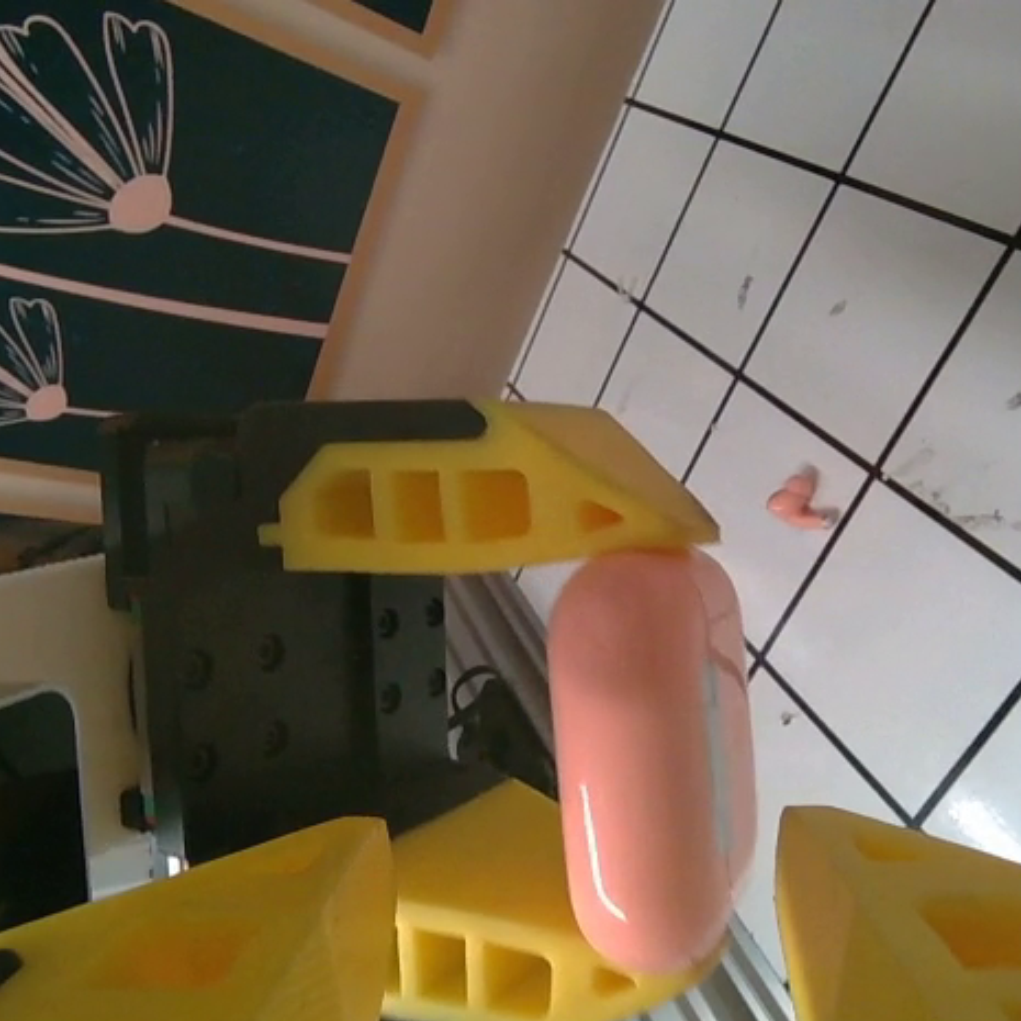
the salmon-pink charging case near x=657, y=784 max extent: 5.6 cm
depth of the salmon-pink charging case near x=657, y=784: 11.3 cm
